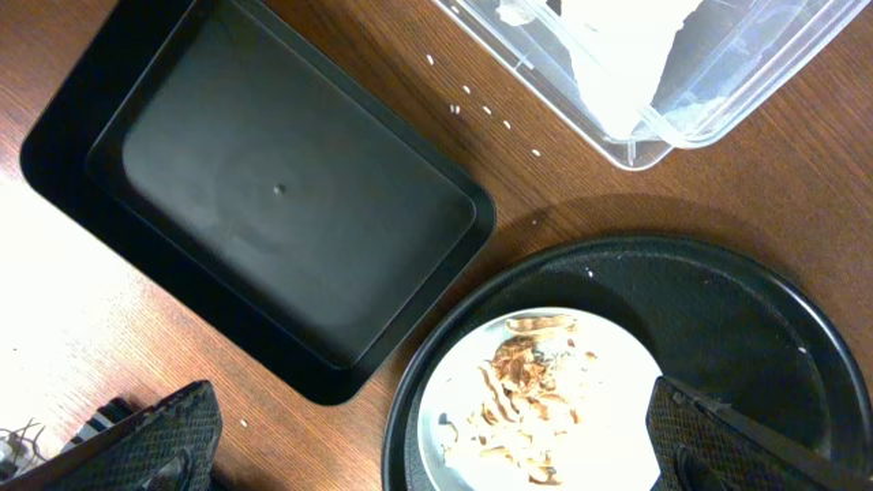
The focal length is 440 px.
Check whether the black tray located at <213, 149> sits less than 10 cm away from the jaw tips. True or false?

False

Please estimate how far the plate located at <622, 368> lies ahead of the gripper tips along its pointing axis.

18.6 cm

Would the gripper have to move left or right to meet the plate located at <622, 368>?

Right

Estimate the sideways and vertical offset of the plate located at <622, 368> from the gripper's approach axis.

Right by 13.8 cm, down by 15.5 cm

